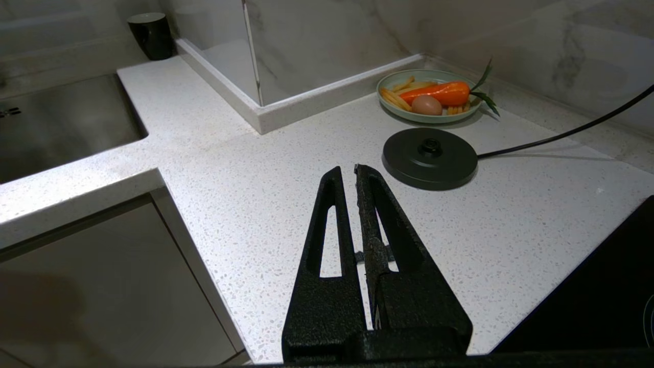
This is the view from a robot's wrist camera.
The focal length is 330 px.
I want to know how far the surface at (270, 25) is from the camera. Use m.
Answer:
0.501 meters
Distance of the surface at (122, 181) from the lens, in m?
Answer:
0.506 meters
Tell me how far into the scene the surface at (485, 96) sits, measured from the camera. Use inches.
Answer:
23.0 inches
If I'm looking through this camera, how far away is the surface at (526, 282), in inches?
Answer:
13.8 inches
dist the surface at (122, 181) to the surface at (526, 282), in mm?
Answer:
563 millimeters
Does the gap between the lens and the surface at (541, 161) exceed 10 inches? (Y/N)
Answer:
Y
